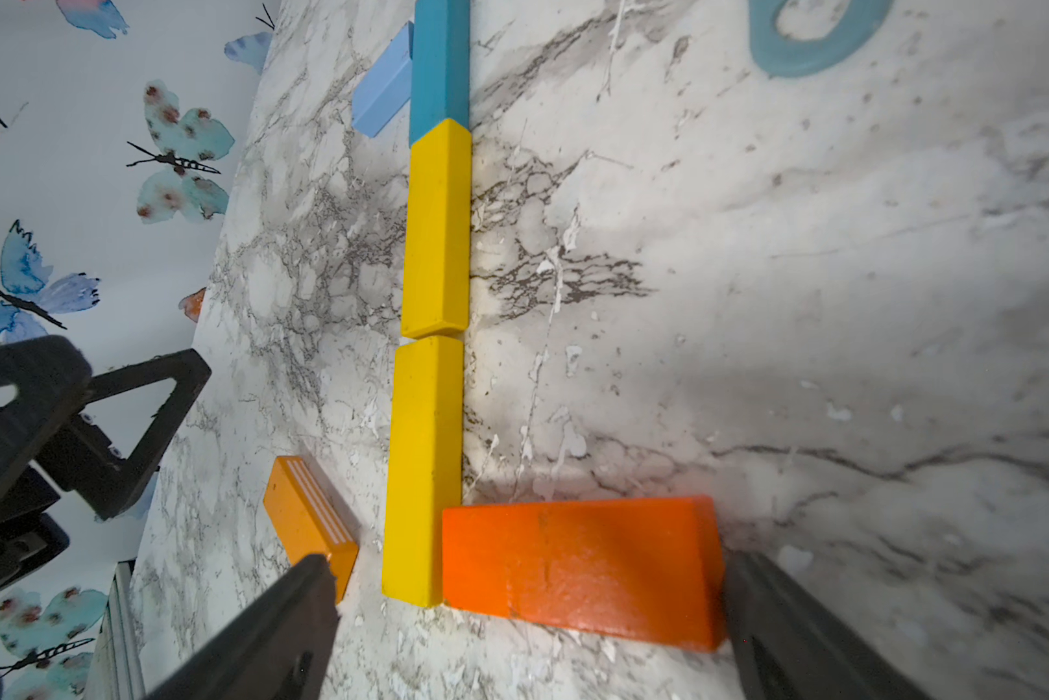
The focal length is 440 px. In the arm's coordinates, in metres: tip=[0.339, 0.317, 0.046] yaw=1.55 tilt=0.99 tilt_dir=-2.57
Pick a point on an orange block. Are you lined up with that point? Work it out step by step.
Orange block: pixel (573, 569)
Going straight down, the gripper lands at: (583, 567)
Gap right in the picture ≈ -0.003 m
Gap up in the picture ≈ 0.000 m
Picture right, in the arm's axes = (cos(yaw), sin(yaw)) = (cos(1.55), sin(1.55)) = (0.021, 1.000)
Picture up, in the arm's axes = (-sin(yaw), cos(yaw)) = (-1.000, 0.021)
Move = gap right × picture right + gap up × picture up = -0.003 × (0.021, 1.000) + 0.000 × (-1.000, 0.021) = (0.000, -0.003) m
Goal = tip + move = (0.339, 0.317) + (0.000, -0.003) = (0.339, 0.314) m
Distance to move = √(0.000² + (-0.003)²) = 0.003 m
Lined up (within 0.02 m)? 0.003 < 0.02, so yes
